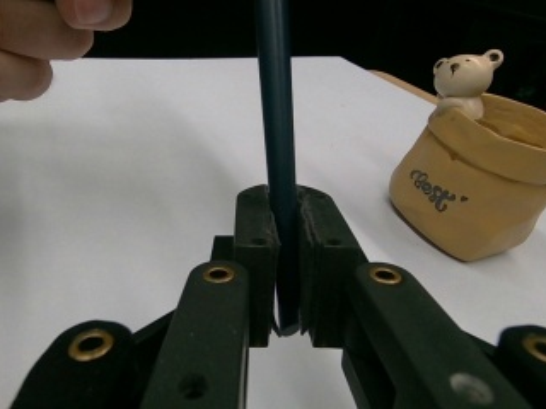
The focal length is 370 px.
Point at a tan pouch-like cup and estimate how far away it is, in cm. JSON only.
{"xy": [483, 171], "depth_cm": 18.9}
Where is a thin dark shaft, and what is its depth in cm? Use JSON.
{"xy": [277, 40], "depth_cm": 7.8}
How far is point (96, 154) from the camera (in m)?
0.257
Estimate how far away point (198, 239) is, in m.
0.203
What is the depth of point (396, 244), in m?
0.222
